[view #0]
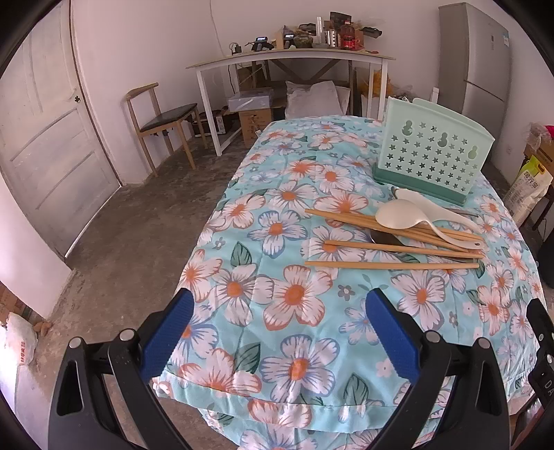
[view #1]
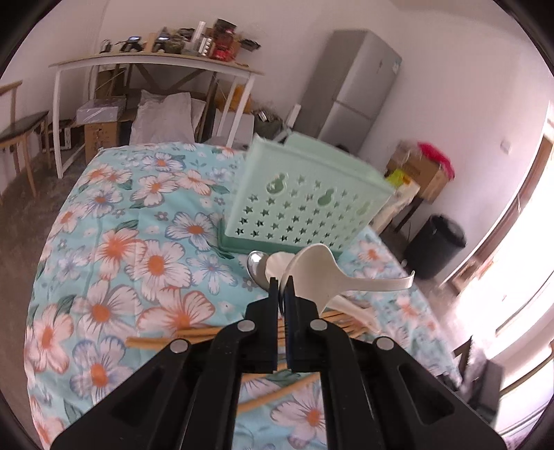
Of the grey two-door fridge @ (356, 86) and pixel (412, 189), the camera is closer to pixel (412, 189).
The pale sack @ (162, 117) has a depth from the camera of 112.8 cm.
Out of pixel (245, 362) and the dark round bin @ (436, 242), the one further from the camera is the dark round bin @ (436, 242).
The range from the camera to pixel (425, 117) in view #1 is 140.9 cm.
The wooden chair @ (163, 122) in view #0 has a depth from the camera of 110.2 cm.
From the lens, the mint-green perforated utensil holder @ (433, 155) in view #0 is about 23.6 cm away.
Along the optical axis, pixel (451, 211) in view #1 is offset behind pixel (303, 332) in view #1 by 123.8 cm.
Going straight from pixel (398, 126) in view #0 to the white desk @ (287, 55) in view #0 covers 100.4 cm.
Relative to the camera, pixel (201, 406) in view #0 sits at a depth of 13.2 cm.
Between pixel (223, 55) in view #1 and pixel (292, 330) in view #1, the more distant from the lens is pixel (223, 55) in view #1.
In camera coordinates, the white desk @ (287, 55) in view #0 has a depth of 83.4 cm.
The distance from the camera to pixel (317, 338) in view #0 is 16.5 cm.
